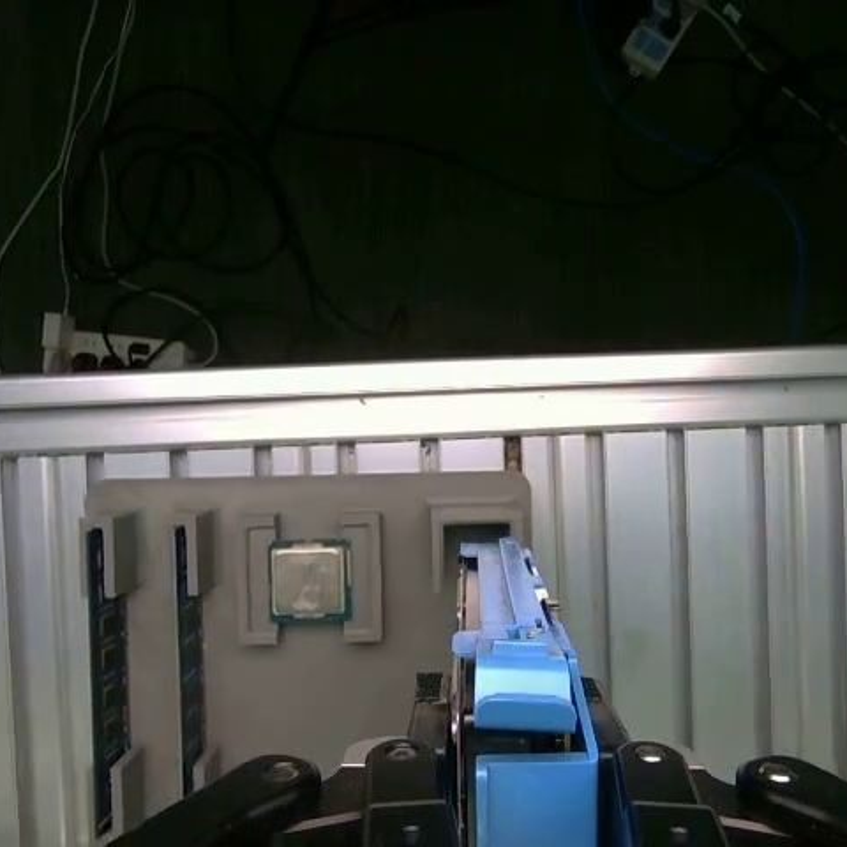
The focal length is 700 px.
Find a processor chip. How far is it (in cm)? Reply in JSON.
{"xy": [309, 584], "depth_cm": 31.3}
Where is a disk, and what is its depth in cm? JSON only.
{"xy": [510, 655], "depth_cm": 13.5}
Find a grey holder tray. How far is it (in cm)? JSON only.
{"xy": [226, 708], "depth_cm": 32.3}
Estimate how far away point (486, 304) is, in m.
1.17
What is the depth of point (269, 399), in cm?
33.3
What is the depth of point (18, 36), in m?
1.14
